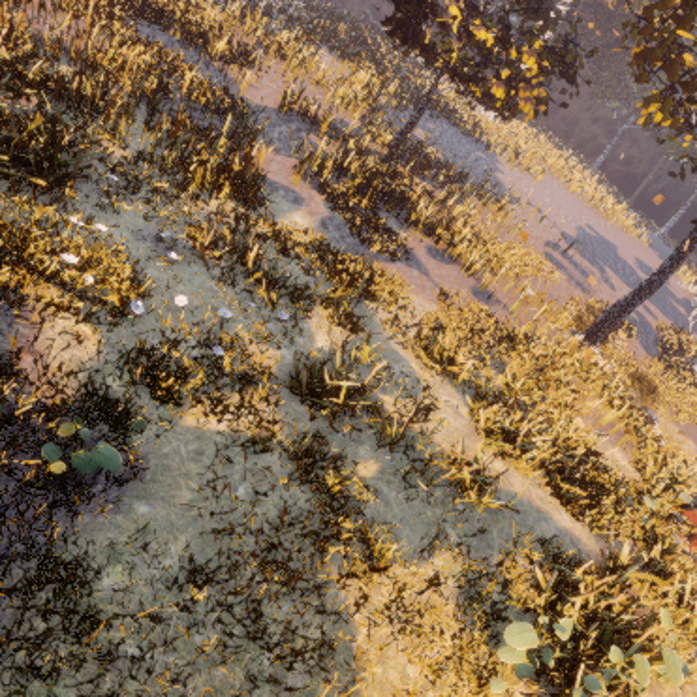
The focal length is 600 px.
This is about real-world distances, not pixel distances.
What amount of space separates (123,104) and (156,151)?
169cm

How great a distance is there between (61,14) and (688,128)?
22264mm

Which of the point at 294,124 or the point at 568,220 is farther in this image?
the point at 568,220

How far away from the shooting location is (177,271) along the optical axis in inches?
504

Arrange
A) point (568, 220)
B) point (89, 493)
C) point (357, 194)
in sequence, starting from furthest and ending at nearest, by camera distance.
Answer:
1. point (568, 220)
2. point (357, 194)
3. point (89, 493)

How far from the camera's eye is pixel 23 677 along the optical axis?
20.2 feet

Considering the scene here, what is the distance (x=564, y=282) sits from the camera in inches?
1099

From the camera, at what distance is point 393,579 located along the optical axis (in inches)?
351

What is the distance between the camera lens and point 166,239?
44.7 feet

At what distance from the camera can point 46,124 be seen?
1350cm

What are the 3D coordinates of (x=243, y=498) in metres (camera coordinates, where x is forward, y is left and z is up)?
(9.24, 1.59, -2.33)

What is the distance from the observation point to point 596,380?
19859mm

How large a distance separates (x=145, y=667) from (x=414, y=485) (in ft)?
18.2

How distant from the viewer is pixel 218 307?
12616mm

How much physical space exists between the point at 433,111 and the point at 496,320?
23717mm

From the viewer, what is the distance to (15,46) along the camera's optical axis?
1717cm

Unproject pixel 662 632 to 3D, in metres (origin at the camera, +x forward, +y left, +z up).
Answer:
(11.42, -6.34, -5.72)

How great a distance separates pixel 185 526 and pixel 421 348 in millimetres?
8260

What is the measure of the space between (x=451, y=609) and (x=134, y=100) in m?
16.4

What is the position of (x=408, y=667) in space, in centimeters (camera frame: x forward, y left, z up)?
(807, -85, -445)

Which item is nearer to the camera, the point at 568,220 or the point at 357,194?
the point at 357,194

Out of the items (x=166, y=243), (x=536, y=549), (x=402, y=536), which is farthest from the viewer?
(x=166, y=243)

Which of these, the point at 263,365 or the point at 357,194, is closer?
the point at 263,365
